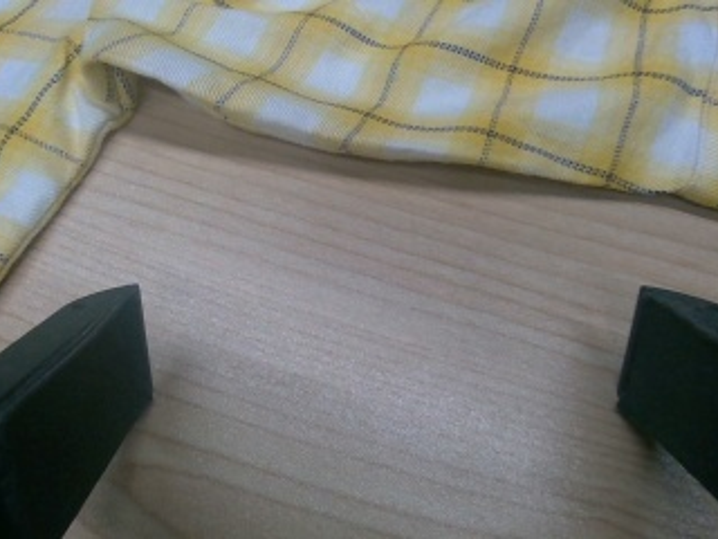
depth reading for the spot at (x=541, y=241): 11 cm
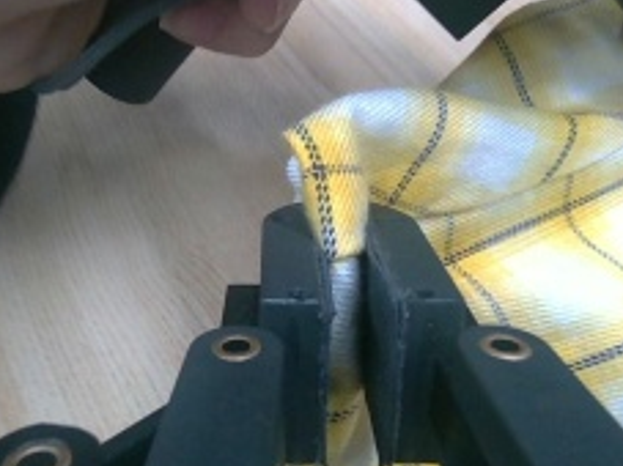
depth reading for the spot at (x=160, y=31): 13 cm
